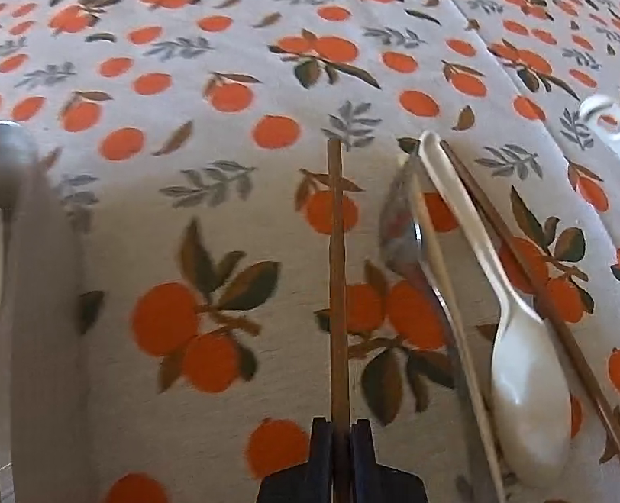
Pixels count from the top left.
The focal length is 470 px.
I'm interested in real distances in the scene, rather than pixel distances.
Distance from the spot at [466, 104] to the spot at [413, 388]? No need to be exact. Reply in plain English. Approximately 6 in.
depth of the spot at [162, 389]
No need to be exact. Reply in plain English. 6 in, roughly.
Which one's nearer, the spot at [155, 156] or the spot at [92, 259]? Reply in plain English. The spot at [92, 259] is nearer the lens.
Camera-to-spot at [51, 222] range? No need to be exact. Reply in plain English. I'd say 5 in.
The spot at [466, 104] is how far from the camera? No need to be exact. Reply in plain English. 9 in from the camera.
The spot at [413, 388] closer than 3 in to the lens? no
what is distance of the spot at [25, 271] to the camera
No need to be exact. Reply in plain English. Approximately 4 in.
